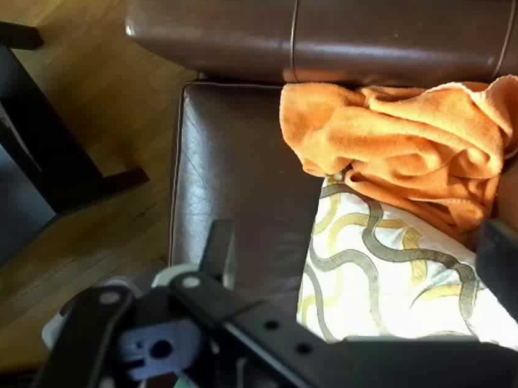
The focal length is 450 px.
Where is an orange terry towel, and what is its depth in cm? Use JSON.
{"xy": [422, 142], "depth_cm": 64.1}
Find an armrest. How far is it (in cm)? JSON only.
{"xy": [246, 26], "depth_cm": 61.6}
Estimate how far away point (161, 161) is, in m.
1.407
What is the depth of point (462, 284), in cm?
57.7
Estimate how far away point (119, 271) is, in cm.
151.6
